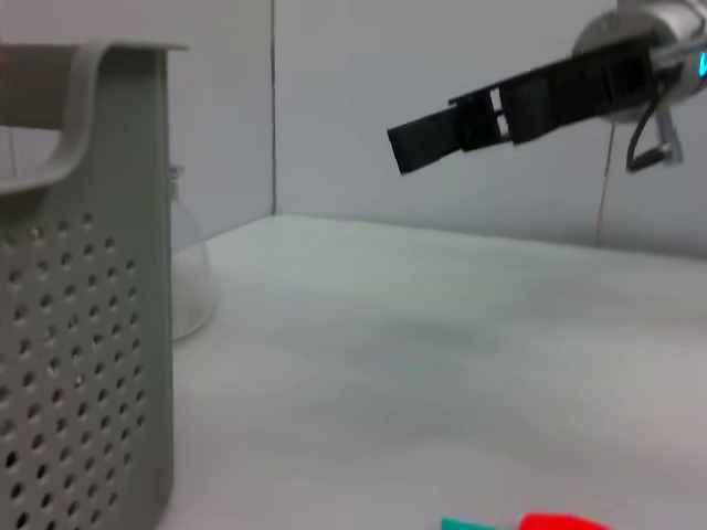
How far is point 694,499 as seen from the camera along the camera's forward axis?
313 mm

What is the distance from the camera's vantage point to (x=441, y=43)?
74.4 centimetres

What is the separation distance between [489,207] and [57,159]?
64.4 cm

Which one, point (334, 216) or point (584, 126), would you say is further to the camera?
point (334, 216)

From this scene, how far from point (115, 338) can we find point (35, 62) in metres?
0.142

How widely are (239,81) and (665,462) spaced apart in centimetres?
57.7

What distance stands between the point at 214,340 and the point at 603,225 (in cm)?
47.9

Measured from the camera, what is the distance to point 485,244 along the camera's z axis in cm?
73.9

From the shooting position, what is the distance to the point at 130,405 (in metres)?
0.245

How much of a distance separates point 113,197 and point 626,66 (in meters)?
0.192

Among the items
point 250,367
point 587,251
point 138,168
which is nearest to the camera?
point 138,168

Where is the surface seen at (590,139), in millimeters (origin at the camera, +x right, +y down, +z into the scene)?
(263, -140, 731)

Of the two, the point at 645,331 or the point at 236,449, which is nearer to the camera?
the point at 236,449

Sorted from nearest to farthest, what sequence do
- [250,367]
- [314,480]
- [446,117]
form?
[446,117] < [314,480] < [250,367]

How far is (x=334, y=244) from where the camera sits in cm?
72.4

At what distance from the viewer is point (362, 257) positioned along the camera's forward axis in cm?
68.0

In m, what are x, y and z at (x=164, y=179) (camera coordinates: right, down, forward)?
(-0.067, -0.033, 0.248)

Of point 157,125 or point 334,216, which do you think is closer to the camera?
point 157,125

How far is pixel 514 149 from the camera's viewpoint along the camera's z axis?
2.481ft

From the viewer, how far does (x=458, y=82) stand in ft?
2.466

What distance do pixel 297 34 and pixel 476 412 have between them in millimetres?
553

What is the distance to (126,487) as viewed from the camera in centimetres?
24.9

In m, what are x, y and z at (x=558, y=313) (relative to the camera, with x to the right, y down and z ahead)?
(0.170, 0.035, 0.544)
